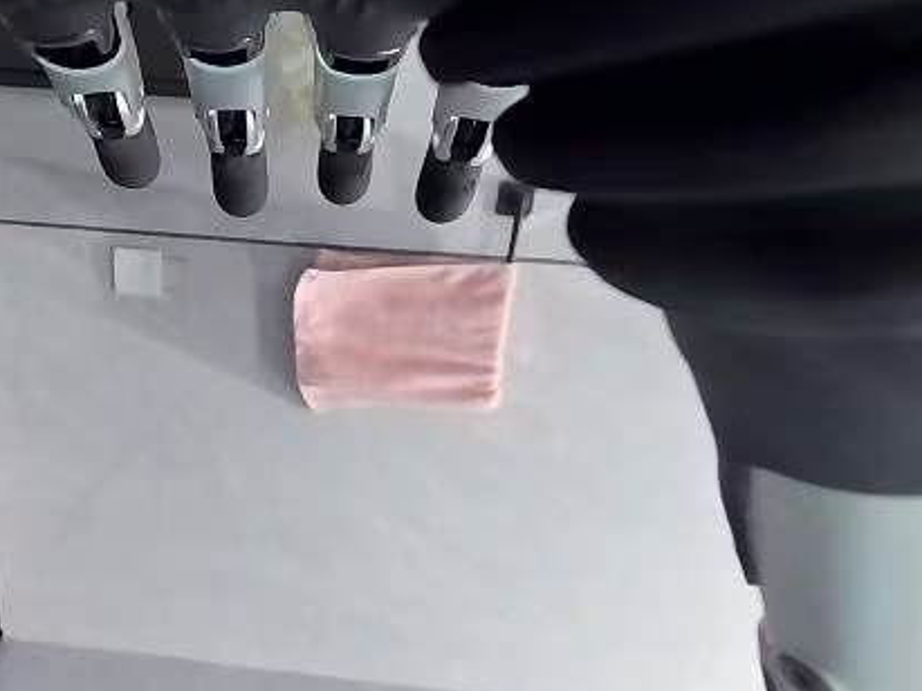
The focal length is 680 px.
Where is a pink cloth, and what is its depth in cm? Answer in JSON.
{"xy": [402, 337], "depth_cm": 118.9}
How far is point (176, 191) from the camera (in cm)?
115.9
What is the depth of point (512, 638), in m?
1.328
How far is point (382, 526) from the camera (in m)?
1.285
